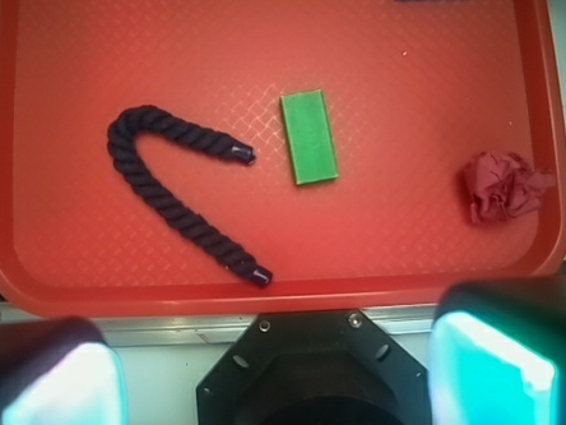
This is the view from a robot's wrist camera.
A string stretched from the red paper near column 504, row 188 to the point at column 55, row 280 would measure 32 cm.
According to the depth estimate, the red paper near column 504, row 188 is 29 cm from the camera.
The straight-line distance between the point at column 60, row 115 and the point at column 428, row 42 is 28 cm.
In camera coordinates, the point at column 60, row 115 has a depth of 30 cm.
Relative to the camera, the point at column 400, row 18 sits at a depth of 31 cm.
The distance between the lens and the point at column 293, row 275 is 30 cm.
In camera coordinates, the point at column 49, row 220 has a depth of 30 cm.
